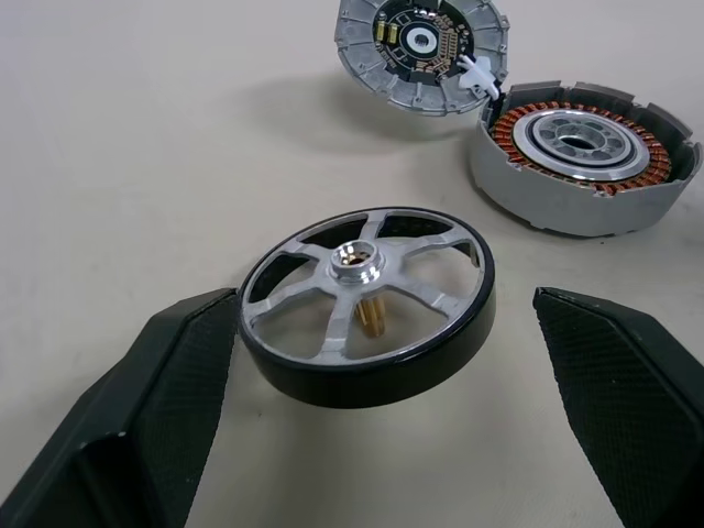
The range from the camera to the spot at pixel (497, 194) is 18.9 cm.
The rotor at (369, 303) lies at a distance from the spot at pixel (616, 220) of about 11.0 cm.
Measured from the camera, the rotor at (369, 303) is 13.9 cm away.
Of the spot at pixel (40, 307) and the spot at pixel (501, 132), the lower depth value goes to the spot at pixel (40, 307).
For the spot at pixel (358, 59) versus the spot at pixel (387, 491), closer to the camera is the spot at pixel (387, 491).
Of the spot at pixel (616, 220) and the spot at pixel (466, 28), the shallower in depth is the spot at pixel (616, 220).
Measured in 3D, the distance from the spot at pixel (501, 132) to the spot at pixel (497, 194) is 3.5 cm.
